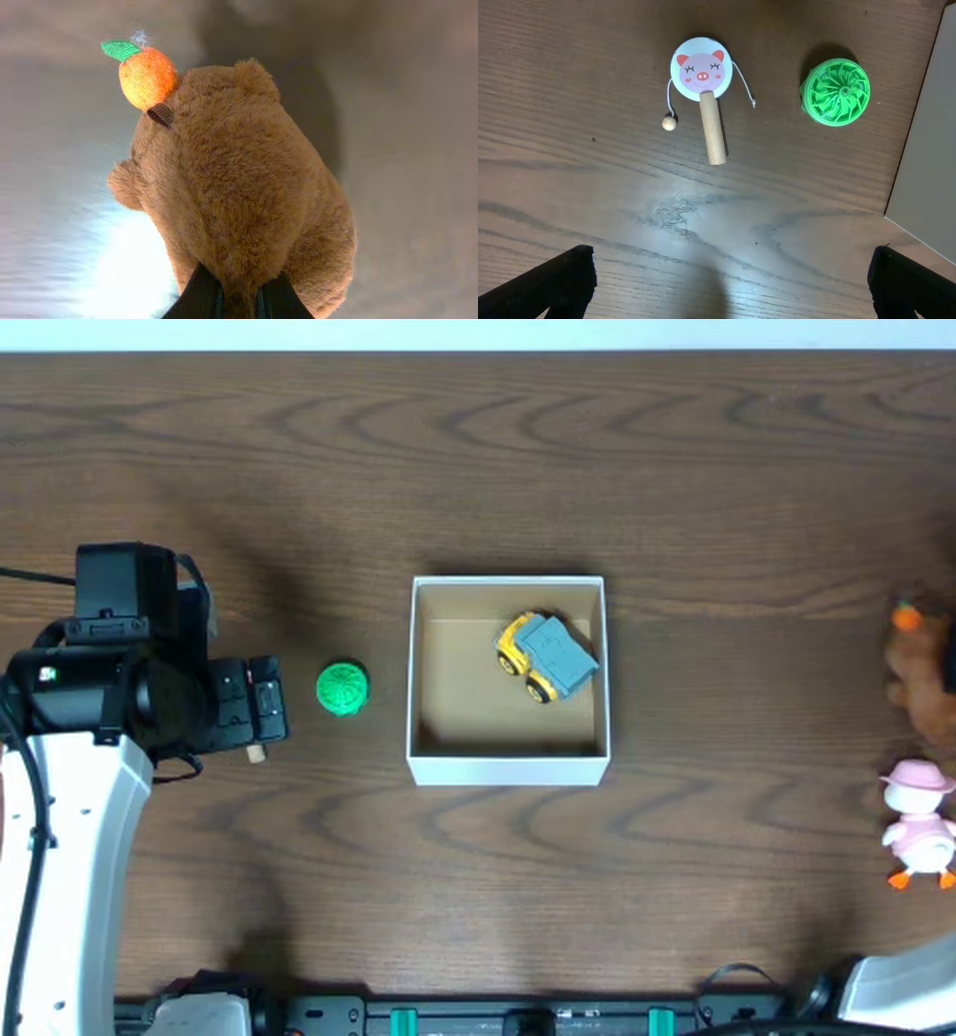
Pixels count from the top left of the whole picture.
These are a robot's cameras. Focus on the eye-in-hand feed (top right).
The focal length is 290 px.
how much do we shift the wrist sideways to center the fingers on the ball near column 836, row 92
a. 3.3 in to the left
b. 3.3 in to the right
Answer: b.
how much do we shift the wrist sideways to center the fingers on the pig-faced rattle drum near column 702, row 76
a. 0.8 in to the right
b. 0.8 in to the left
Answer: b.
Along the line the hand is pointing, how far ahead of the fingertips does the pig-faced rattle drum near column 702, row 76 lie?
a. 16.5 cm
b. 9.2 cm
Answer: a.
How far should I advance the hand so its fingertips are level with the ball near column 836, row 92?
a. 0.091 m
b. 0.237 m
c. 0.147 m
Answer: c.
